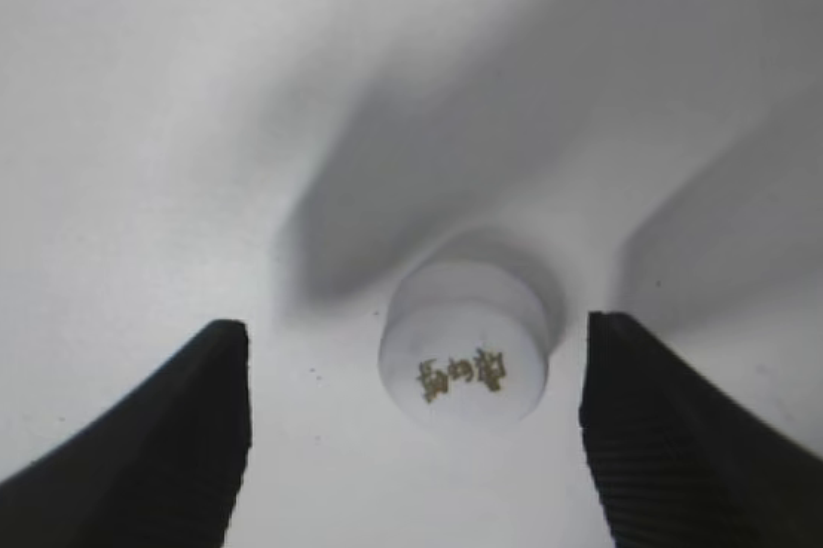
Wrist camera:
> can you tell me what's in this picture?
a small white cylindrical object with brownish-gold markings sits on a pale surface between two dark gripper fingers, with soft shadows behind it.
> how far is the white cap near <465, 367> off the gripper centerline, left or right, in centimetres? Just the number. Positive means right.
+0.7
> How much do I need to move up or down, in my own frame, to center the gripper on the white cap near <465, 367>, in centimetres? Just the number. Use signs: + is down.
-0.9
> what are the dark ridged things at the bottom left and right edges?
they look like the two fingers of the gripper.
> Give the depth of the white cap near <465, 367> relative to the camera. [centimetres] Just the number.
10.6
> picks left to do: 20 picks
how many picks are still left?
20 picks
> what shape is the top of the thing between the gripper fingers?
round
